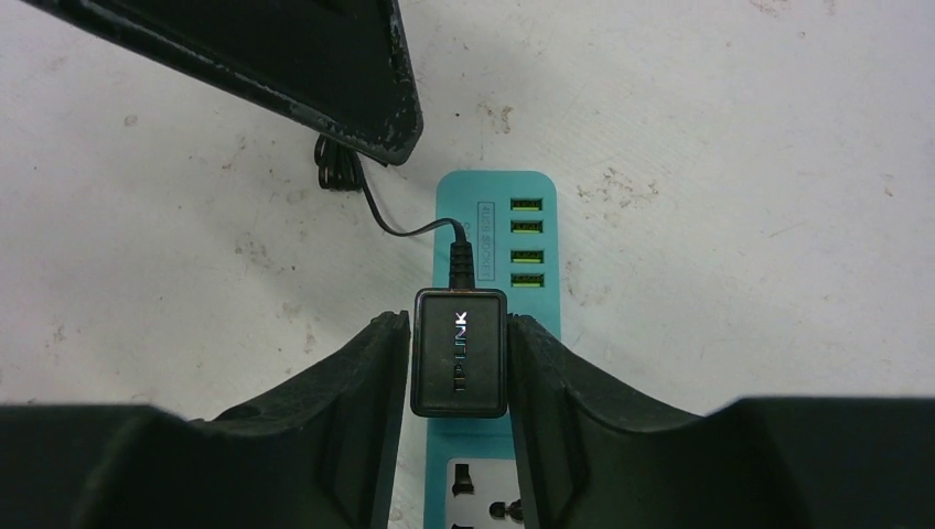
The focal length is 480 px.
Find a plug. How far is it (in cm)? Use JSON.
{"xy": [459, 327], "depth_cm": 13.3}
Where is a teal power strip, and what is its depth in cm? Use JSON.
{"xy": [501, 201], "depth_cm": 19.3}
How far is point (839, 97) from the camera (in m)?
0.237
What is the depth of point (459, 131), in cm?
23.6
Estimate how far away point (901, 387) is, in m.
0.199
